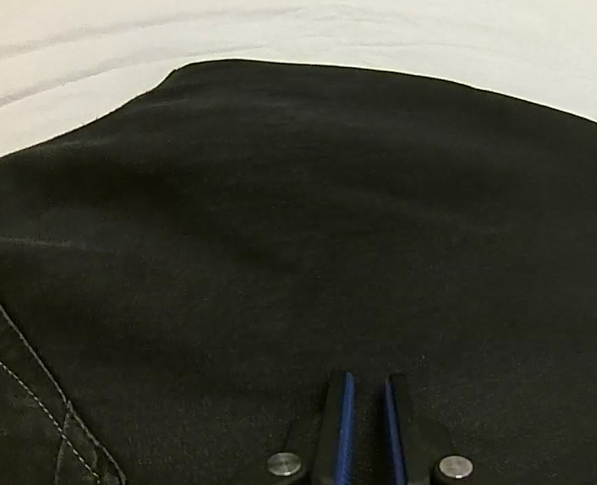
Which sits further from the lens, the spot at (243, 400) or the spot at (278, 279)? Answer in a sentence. The spot at (278, 279) is the farther one.
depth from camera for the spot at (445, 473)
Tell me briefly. Maybe 7.6cm.
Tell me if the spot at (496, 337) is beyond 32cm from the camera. No.
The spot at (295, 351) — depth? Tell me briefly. Around 13.4cm.
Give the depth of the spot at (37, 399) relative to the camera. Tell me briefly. 11.8cm from the camera.
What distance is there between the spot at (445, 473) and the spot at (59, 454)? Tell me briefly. roughly 11.6cm
